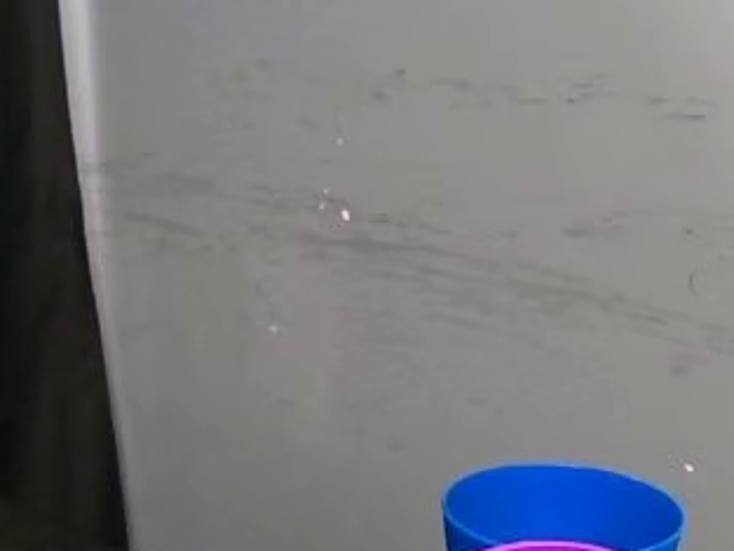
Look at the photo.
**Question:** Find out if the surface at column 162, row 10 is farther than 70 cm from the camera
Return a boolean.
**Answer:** true

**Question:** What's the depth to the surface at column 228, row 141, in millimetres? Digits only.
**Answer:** 885

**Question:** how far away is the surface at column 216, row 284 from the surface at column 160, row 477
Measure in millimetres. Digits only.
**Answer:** 251

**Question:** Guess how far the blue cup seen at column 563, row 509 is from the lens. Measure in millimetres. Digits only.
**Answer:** 262

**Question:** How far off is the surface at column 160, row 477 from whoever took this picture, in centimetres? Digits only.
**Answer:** 103.0

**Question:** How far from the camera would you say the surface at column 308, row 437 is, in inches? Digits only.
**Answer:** 34.2

